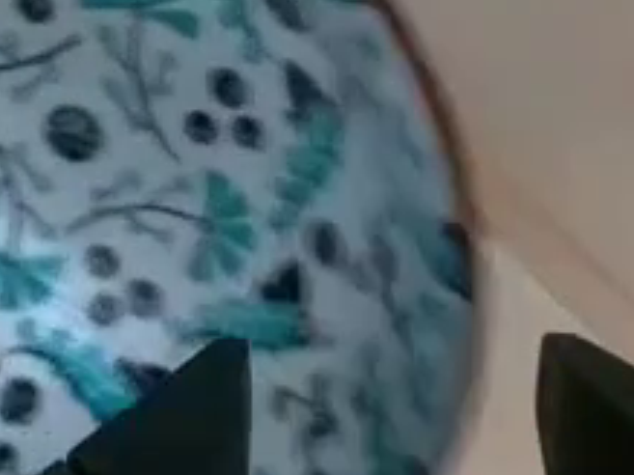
The image puts the spot at (493,152) at a depth of 0.15 m.
The distance of the spot at (609,386) from the spot at (493,152) is about 0.07 m.
The camera sees the spot at (609,386) at a depth of 0.09 m.
